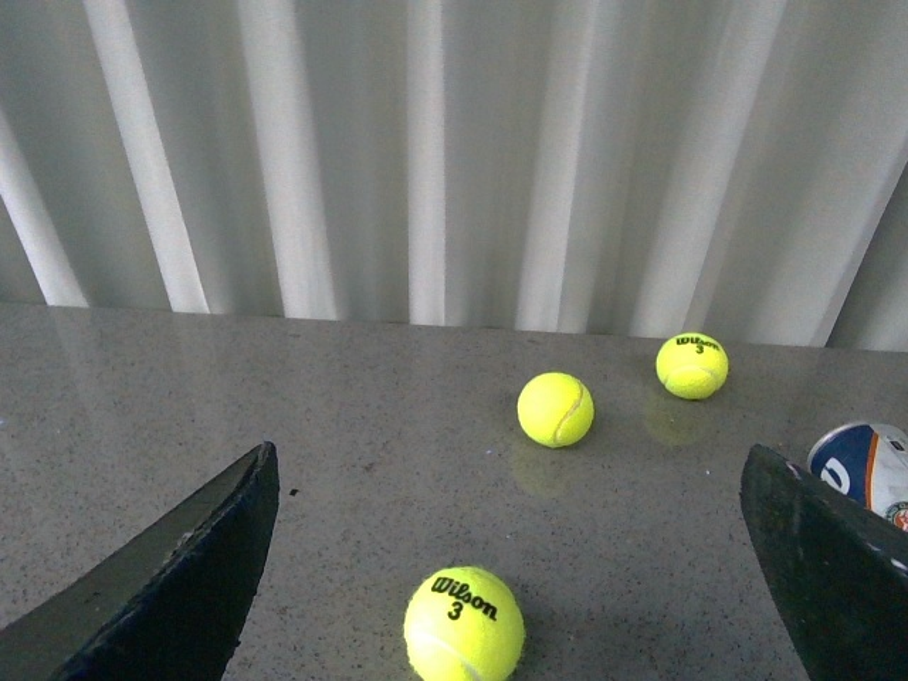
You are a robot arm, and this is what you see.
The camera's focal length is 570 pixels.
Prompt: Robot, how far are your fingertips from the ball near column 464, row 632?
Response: 9.1 inches

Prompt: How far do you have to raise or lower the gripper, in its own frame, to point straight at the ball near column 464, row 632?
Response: 8.2 inches down

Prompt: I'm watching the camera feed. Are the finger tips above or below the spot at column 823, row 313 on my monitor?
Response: below

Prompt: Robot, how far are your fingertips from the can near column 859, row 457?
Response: 15.1 inches

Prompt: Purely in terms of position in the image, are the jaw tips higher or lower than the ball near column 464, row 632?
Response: higher

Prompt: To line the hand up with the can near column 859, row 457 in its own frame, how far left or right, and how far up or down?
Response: 10.4 inches right, 7.1 inches down

